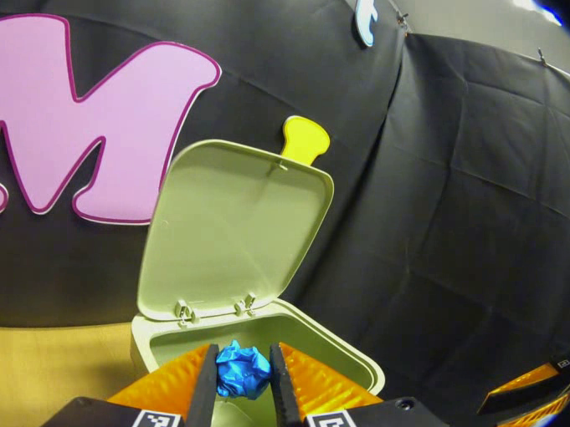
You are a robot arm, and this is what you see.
Tell me which of the crumpled paper at (243, 369) and point (47, 386) is more distant from the lens. point (47, 386)
Find the depth of point (69, 144). 24.3 cm
Looking at this photo, what's the depth of point (66, 370)? 27.5 cm
Range to point (327, 347)? 26.6 cm
In this picture, how far from the camera is point (456, 261)? 68.8 cm
Camera distance of point (385, 363)? 73.2 cm
If you measured straight from point (47, 386) to point (327, 347) with a ruler, what would you get? 46.5 cm
Determine the distance from the crumpled paper at (243, 369) to point (66, 370). 45.6 cm
